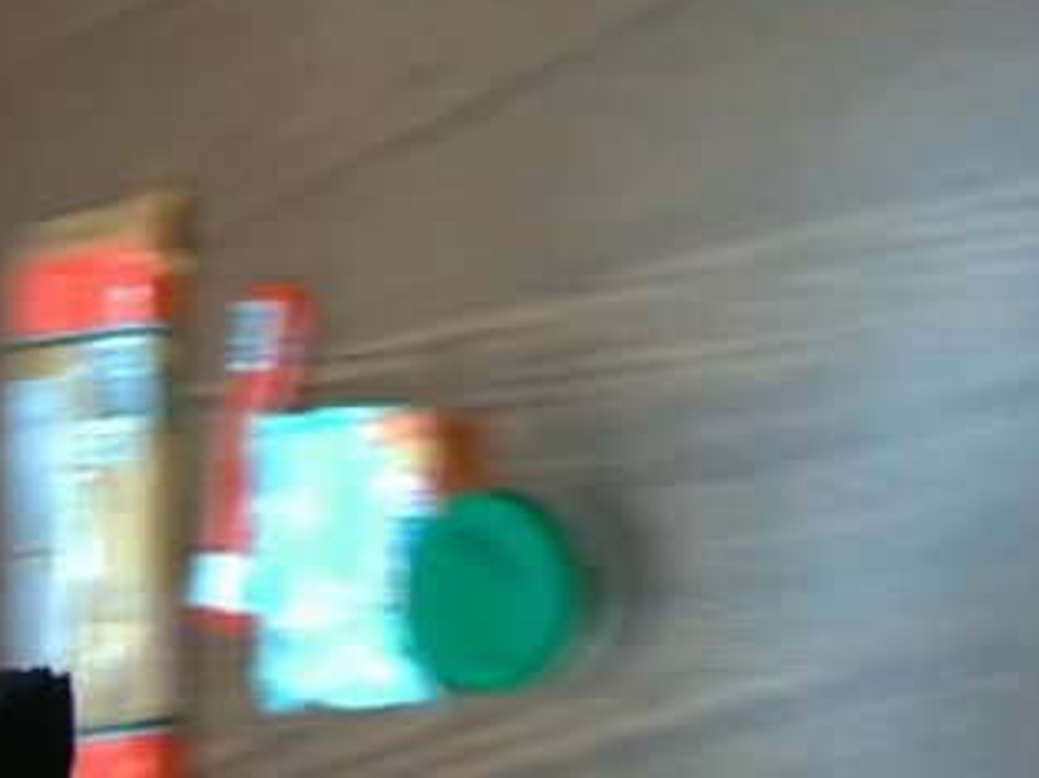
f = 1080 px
The estimated depth of the green lid from the camera is 34.6 cm.
A gripper closing on the green lid needs an opening of about 6.0 cm.
